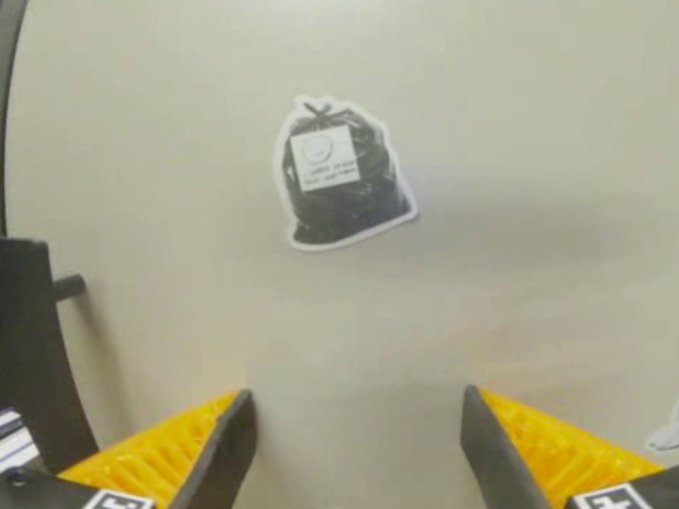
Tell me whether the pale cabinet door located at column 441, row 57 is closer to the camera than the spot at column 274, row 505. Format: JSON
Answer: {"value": true}
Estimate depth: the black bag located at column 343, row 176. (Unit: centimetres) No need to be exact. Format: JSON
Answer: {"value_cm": 14}
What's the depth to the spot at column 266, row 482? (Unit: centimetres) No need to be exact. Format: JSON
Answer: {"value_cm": 15}
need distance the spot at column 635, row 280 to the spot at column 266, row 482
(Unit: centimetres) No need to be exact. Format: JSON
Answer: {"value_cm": 16}
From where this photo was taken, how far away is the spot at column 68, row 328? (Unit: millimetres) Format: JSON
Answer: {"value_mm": 150}
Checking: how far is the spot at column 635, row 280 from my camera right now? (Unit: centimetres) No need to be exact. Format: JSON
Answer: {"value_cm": 14}
